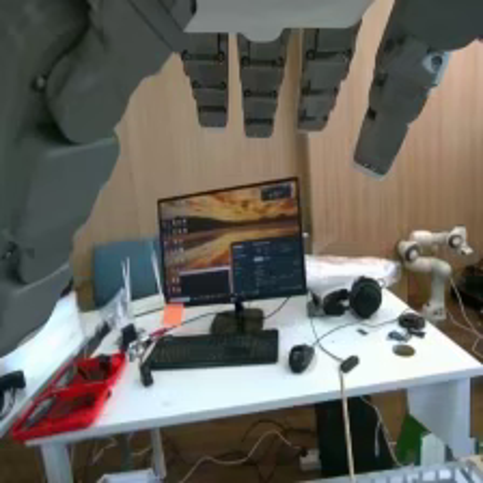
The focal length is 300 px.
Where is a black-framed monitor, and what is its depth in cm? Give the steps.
Pixel: (238, 244)
Edges: (161, 261), (303, 250)
Span in pixels = √((303 - 161)² + (261 - 250)²) = 142 px
Physical span ≈ 54.3 cm
Distance from the camera = focal length × physical span / span in pixels = 300 × 54.3 / 142 = 114.7 cm
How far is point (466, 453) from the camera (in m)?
0.794
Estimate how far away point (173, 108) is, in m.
2.786
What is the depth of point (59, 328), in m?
1.204
